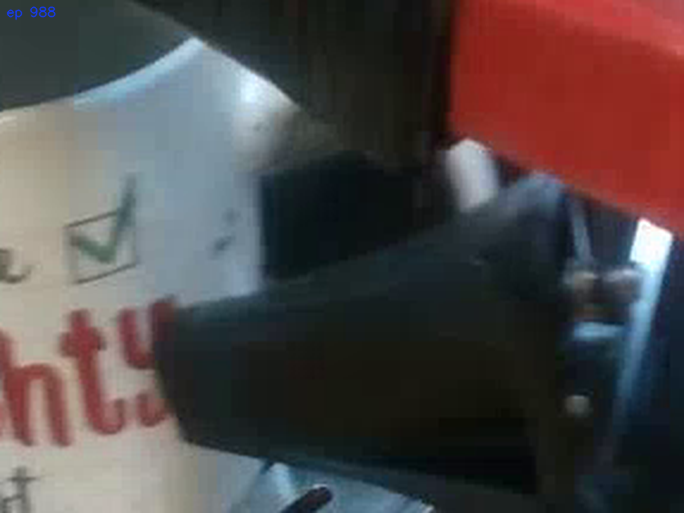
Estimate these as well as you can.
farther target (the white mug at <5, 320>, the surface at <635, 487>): The white mug at <5, 320>.
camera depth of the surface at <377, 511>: 27 centimeters.
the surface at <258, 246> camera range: 25 centimeters.
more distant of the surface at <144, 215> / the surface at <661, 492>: The surface at <144, 215>.
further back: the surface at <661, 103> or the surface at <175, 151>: The surface at <175, 151>.
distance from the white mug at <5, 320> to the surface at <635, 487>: 10 centimeters.
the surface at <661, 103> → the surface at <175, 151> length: 12 centimeters.
